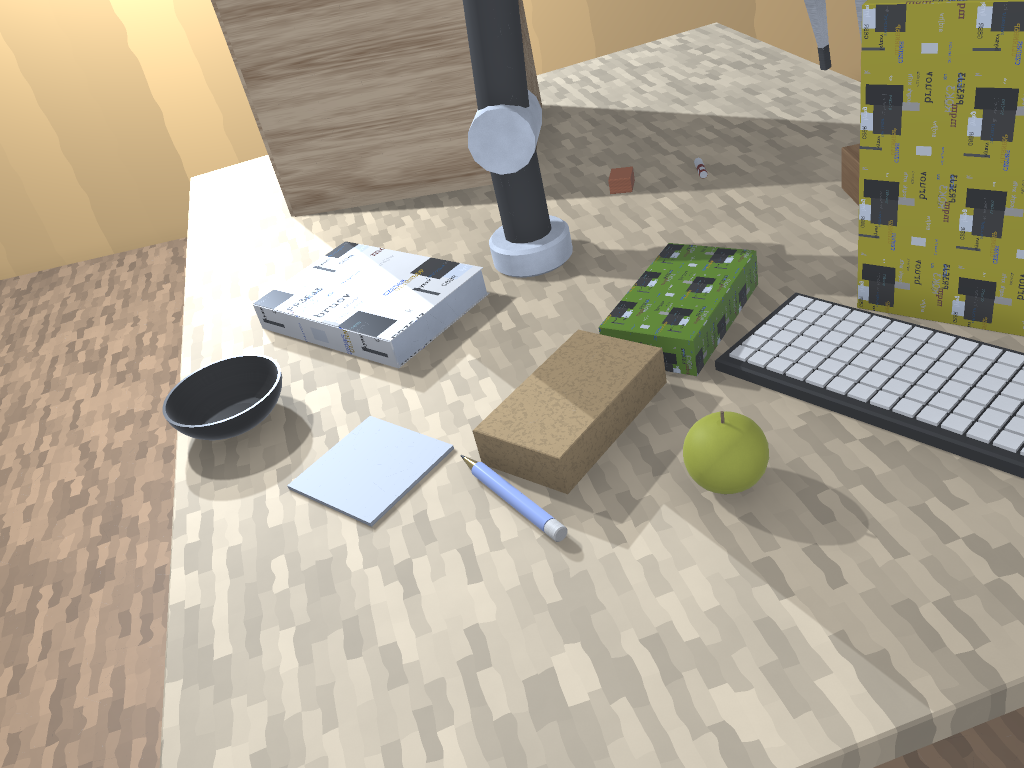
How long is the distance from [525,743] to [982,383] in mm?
450

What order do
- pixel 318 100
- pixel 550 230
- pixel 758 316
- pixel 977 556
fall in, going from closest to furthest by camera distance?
pixel 977 556 < pixel 758 316 < pixel 550 230 < pixel 318 100

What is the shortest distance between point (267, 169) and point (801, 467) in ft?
3.665

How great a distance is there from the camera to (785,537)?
653mm

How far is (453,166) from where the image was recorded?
127.0cm

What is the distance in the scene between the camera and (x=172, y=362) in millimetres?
2570

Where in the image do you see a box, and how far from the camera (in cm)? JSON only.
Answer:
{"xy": [685, 303], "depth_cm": 85.5}

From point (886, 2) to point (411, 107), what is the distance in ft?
2.227

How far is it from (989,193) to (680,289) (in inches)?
10.68

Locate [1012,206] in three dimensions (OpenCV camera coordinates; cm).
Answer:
(39.6, -14.0, 72.4)

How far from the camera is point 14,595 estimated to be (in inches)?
74.54

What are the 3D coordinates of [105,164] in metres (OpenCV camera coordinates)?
(-1.394, -0.753, 3.142)

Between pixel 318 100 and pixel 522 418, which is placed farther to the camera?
pixel 318 100

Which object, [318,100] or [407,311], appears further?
[318,100]

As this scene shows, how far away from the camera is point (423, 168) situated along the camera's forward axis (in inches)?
50.19

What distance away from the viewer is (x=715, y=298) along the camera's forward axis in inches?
33.54

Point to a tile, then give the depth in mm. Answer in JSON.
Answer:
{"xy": [370, 469], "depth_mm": 807}

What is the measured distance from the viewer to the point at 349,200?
1.311 m

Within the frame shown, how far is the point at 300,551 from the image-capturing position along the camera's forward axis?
745mm
